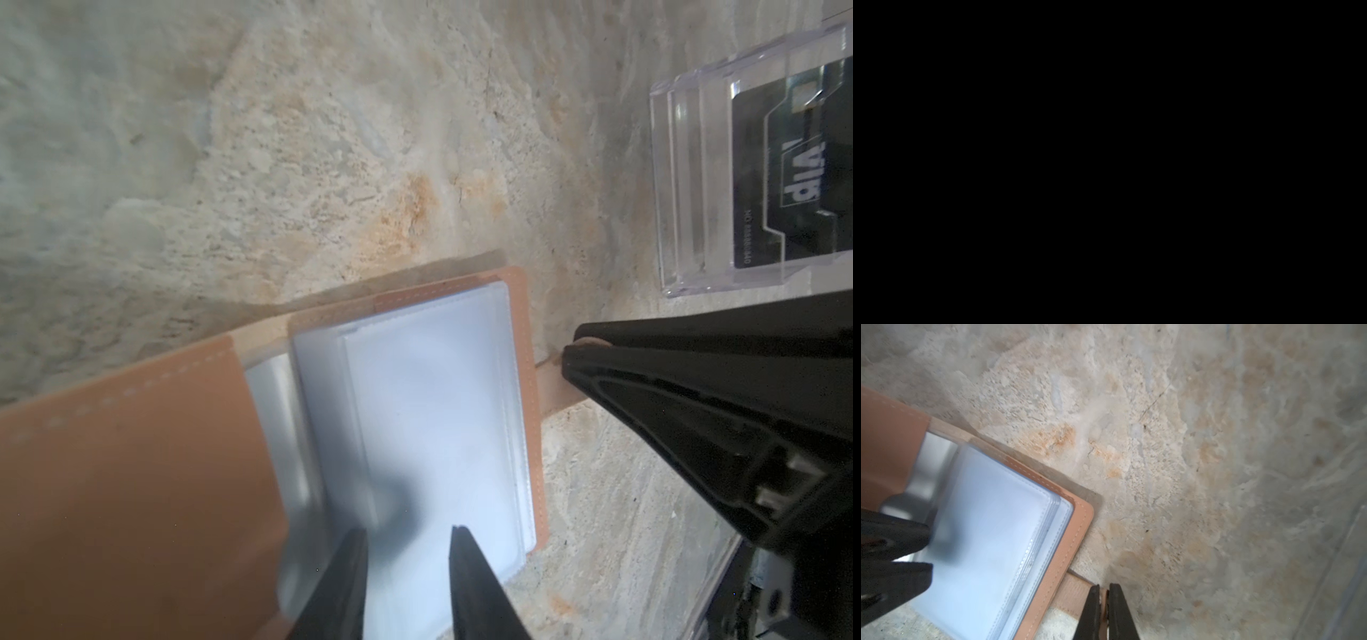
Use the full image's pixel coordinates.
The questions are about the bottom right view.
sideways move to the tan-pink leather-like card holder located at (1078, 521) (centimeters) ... 1.4 to the left
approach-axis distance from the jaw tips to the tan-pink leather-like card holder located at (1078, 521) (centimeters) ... 2.3
